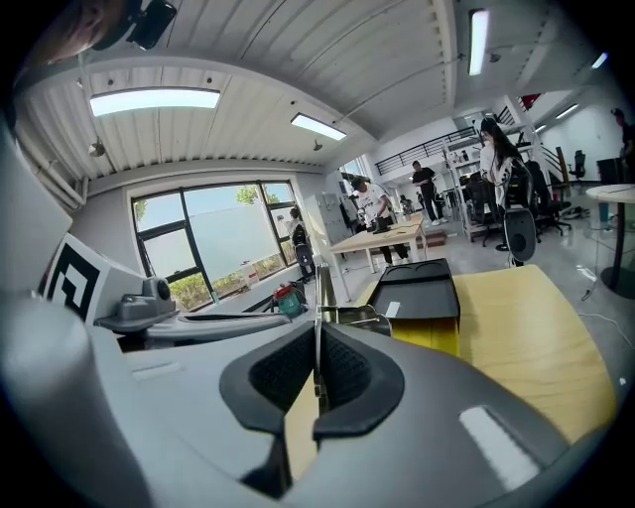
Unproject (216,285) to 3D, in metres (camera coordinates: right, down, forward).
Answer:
(-5.291, 1.898, 7.067)

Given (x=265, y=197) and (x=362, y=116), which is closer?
(x=362, y=116)

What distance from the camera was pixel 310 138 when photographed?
7.803 metres

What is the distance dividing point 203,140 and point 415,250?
8.955 m

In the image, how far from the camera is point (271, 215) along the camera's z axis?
9.859 metres

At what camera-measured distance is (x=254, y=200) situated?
9197 mm

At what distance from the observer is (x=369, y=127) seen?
780.2cm

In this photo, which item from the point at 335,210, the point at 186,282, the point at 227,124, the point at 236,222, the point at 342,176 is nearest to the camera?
the point at 227,124

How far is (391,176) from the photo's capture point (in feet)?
49.156

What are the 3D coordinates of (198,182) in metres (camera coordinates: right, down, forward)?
(-6.385, -3.669, 6.583)

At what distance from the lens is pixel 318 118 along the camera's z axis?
6.201m

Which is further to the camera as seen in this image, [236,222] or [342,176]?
[342,176]

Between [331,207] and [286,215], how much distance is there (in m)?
3.424

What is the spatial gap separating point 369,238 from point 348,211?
9208mm

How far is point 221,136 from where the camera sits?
17.029ft

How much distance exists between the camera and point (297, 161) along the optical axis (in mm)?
10222

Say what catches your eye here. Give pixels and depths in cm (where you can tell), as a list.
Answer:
- yellow container (439, 333): 67.7 cm
- table (532, 333)

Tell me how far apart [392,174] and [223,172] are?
16.221 meters
